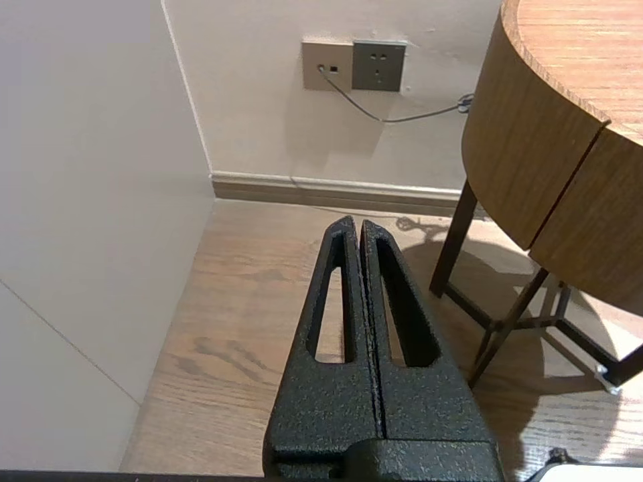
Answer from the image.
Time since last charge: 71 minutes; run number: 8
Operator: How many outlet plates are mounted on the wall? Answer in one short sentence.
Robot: There are two plates on the wall.
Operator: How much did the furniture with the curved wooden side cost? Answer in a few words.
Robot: Can't tell from the photo.
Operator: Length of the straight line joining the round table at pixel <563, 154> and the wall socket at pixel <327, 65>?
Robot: 55.6 cm.
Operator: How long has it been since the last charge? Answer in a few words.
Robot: 71 minutes
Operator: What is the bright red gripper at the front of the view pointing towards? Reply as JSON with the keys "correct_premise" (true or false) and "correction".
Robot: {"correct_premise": false, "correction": "The gripper is black, not bright red."}
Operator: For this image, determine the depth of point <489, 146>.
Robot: 41.7 cm.
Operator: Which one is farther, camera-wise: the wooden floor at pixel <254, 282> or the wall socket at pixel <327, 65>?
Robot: The wooden floor.
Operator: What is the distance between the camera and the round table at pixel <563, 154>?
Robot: 33.9 cm.
